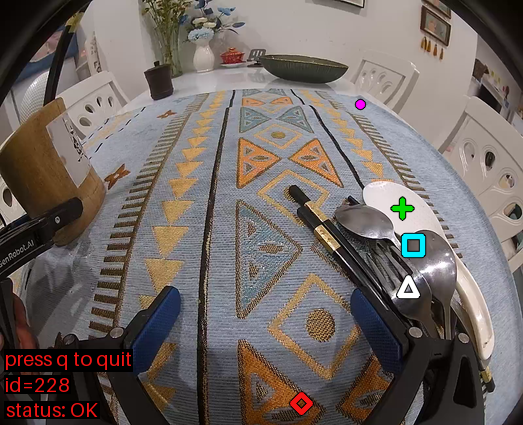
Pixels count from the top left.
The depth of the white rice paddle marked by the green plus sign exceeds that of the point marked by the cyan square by 3.4 centimetres.
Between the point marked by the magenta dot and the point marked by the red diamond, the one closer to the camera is the point marked by the red diamond.
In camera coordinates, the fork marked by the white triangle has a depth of 9.4 centimetres.
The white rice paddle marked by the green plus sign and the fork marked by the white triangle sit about 7.7 centimetres from each other.
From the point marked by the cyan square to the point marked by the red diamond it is 11.7 centimetres.
